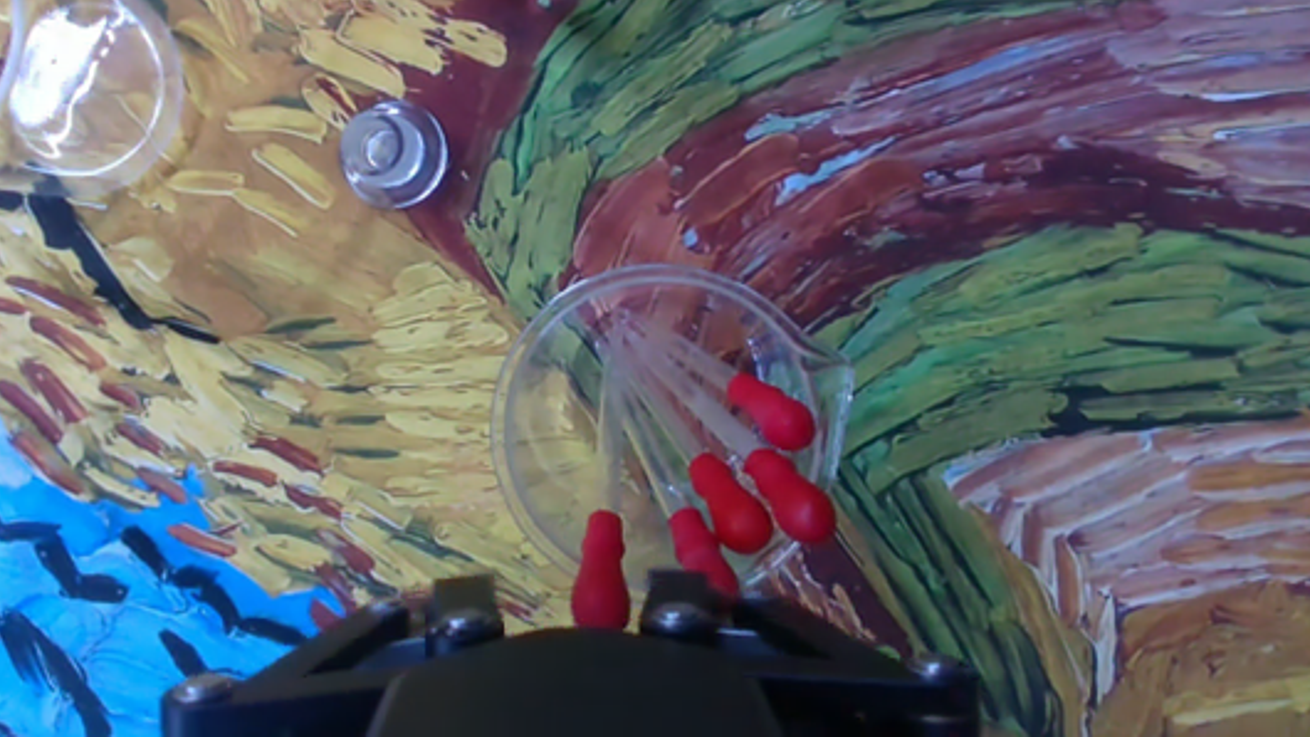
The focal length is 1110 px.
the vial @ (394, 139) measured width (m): 0.036
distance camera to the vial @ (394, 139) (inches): 15.2
